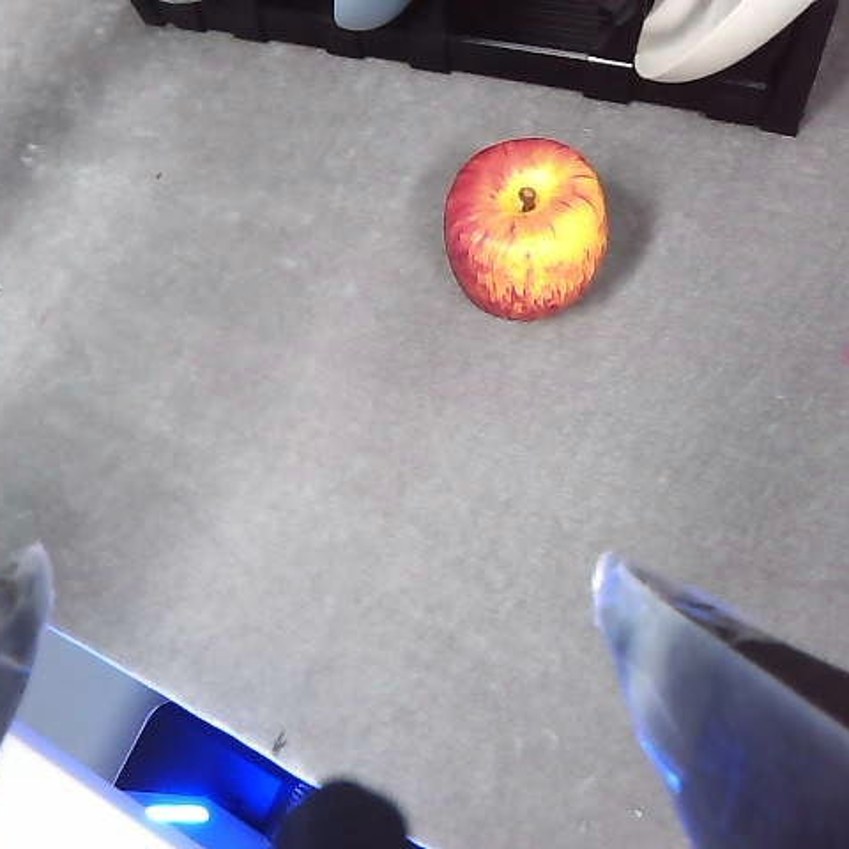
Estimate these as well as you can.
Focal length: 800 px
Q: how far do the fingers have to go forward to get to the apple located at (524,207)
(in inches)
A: 9.2 inches.
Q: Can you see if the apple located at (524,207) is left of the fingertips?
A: No.
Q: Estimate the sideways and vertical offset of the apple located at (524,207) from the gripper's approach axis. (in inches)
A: Right: 3.3 inches and up: 1.4 inches.
